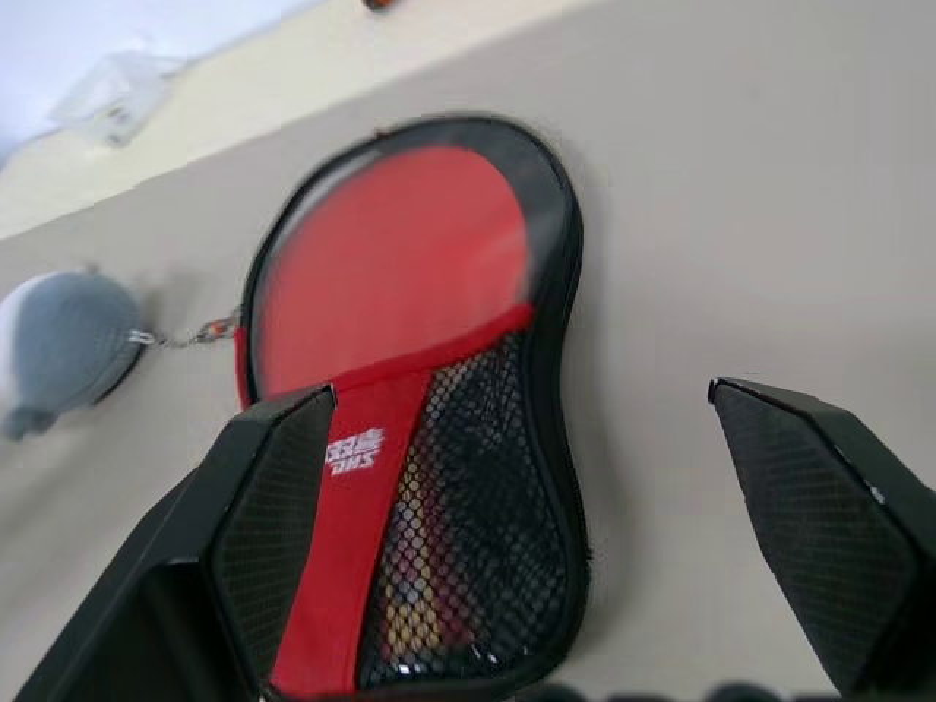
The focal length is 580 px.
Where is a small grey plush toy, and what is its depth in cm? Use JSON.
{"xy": [69, 325], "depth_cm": 31.5}
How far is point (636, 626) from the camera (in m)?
0.164
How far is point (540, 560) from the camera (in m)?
0.175
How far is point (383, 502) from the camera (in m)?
0.204
